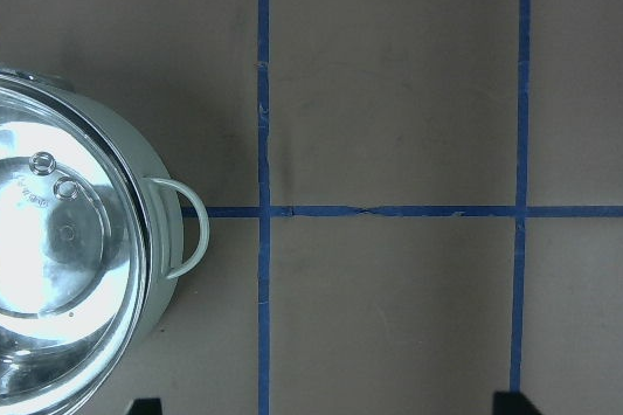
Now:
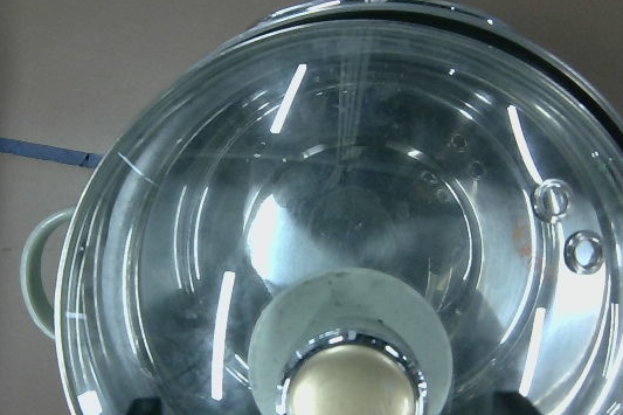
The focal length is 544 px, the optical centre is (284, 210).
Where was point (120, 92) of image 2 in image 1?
out of view
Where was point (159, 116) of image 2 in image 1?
out of view
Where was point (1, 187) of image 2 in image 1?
out of view
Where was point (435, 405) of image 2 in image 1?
out of view
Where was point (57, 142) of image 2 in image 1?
out of view
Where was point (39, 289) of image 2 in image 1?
out of view
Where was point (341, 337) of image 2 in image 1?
out of view
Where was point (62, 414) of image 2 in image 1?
out of view
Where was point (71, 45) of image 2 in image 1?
out of view
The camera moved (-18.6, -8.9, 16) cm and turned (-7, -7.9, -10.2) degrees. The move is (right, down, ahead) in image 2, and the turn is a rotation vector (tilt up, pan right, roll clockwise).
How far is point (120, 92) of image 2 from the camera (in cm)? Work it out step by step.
Match in image 1: out of view, so can't triangulate
Estimated depth: about 35.6 cm
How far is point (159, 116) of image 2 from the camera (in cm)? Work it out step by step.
Match in image 1: out of view, so can't triangulate
Estimated depth: about 21.7 cm
